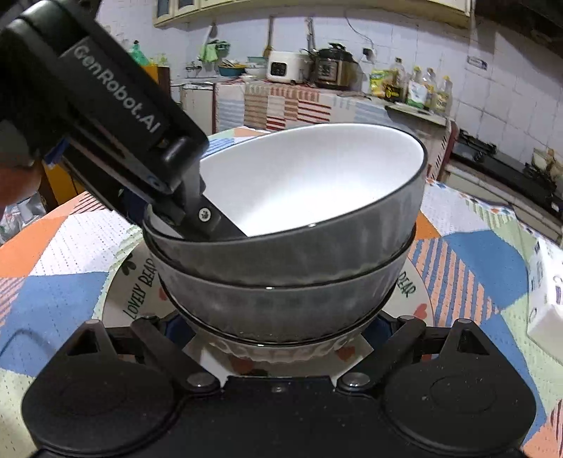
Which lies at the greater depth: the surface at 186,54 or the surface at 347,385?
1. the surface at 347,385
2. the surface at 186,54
2
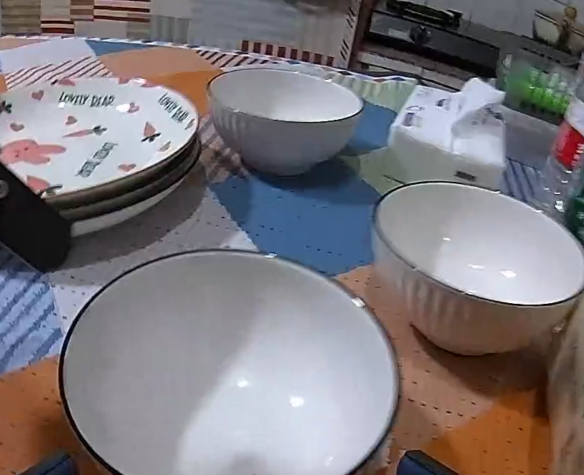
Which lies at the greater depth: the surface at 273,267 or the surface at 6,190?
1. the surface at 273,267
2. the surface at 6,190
1
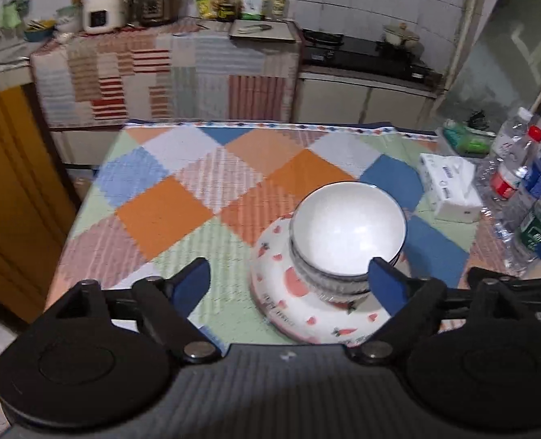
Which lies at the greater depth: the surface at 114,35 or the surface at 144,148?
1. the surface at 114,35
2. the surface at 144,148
1
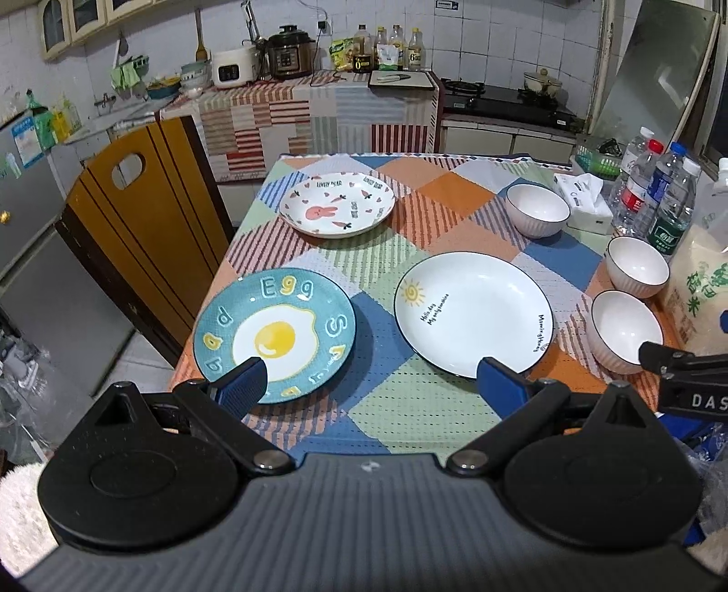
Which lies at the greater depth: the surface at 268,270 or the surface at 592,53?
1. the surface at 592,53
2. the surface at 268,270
1
